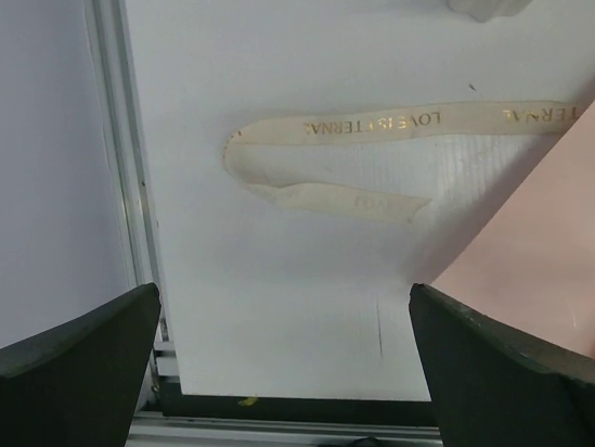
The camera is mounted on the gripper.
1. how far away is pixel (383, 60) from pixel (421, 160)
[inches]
Approximately 3.3 inches.
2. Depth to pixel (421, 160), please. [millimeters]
Approximately 349 millimeters.
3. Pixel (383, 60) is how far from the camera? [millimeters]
Approximately 342 millimeters.
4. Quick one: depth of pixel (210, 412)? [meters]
Approximately 0.443 meters.
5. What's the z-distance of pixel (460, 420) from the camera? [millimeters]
Approximately 103 millimeters.
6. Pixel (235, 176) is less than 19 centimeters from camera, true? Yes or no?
No.
